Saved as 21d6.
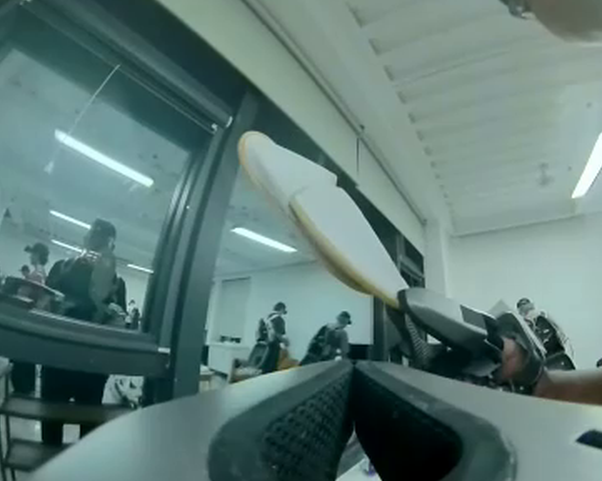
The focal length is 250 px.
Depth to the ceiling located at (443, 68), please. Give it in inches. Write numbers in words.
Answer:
Fifty-five inches
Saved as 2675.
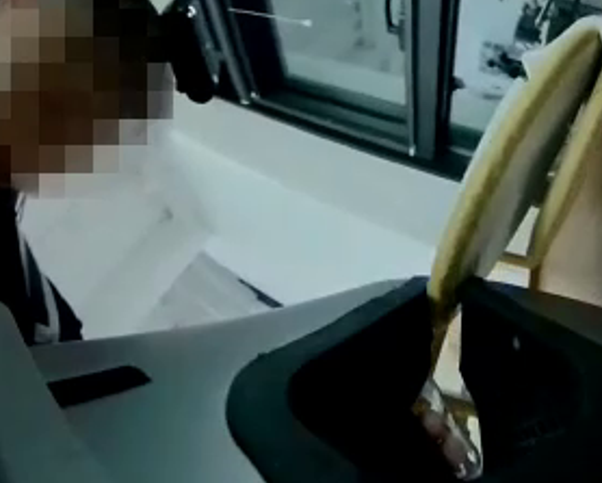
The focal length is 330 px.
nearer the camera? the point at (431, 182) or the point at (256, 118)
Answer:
The point at (431, 182)
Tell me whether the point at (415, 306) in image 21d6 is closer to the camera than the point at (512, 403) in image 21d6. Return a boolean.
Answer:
False
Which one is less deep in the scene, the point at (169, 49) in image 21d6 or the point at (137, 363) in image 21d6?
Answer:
The point at (137, 363) in image 21d6
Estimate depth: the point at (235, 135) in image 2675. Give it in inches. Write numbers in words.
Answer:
Fifty-three inches
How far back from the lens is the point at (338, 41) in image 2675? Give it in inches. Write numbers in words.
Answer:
Thirty-nine inches
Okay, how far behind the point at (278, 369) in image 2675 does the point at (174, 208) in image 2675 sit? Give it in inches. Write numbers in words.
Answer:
Ninety-nine inches
